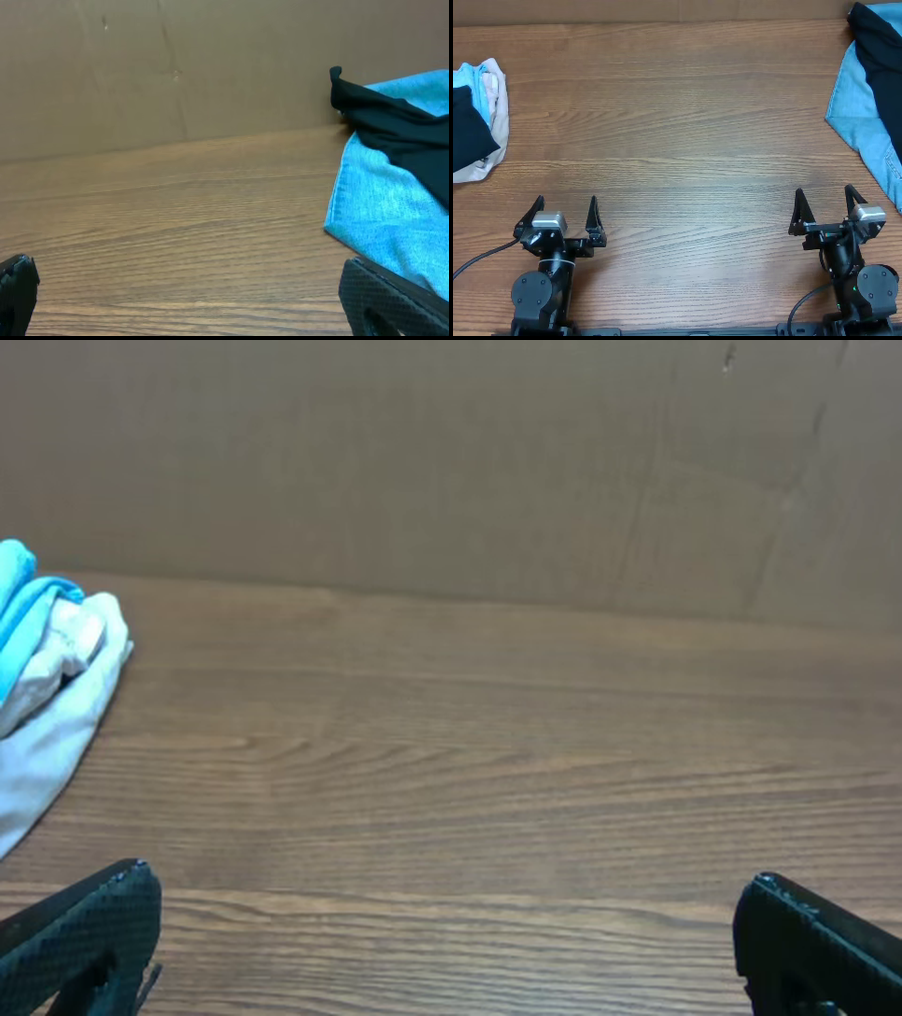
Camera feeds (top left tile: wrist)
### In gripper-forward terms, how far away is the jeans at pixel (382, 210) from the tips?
Roughly 229 mm.

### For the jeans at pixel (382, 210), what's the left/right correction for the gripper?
213 mm to the right.

